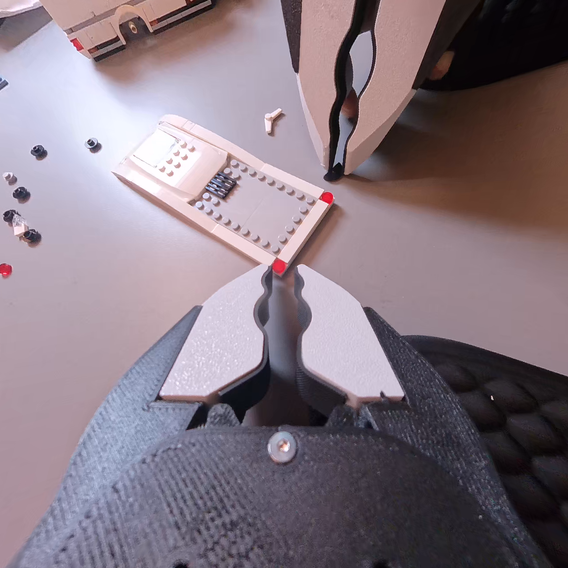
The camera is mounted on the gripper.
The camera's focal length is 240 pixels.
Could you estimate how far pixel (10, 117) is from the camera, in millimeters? The range from the camera to pixel (10, 117) is 224mm.
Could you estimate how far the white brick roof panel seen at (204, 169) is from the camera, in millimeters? The range from the camera to the white brick roof panel seen at (204, 169) is 171mm.
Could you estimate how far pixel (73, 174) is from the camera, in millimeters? The range from the camera to pixel (73, 174) is 195mm.
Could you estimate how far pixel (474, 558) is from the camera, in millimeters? The range from the camera to pixel (474, 558) is 37mm.
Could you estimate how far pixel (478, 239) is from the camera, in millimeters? The range from the camera to pixel (478, 239) is 144mm.
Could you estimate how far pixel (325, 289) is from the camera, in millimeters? The range from the camera to pixel (325, 289) is 106mm.
